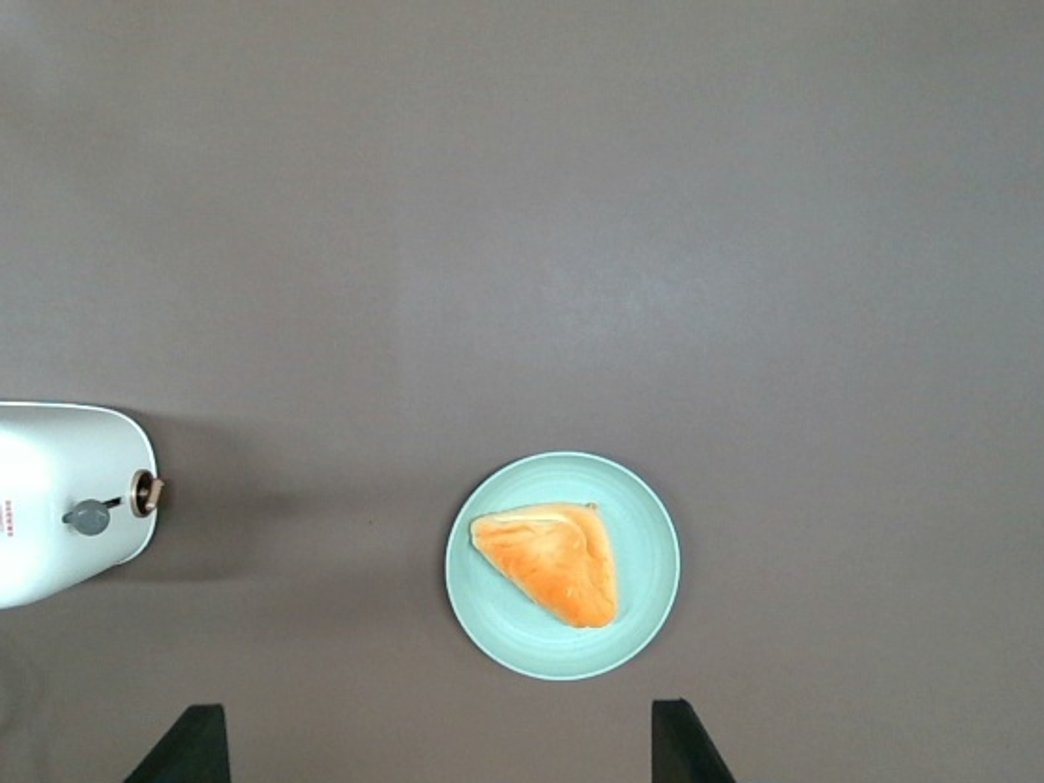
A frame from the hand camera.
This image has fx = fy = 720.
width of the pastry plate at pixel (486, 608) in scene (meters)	0.200
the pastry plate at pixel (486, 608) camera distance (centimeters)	62.3
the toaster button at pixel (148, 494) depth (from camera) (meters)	0.581
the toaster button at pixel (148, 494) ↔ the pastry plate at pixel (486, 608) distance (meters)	0.295
